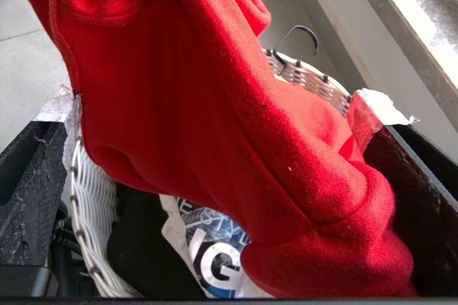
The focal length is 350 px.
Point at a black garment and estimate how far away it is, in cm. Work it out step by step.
Pixel: (145, 259)
Edge pixels: (111, 264), (165, 239)
Span in pixels = sqrt((165 - 111)**2 + (264 - 239)**2) = 60 px
Actual span ~ 6.9 cm
Depth = focal length * actual span / span in pixels = 350 * 6.9 / 60 = 40.2 cm
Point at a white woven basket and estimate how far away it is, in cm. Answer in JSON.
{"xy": [94, 200], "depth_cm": 44.0}
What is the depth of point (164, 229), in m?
0.388
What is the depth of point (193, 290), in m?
0.358
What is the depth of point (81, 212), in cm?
39.5
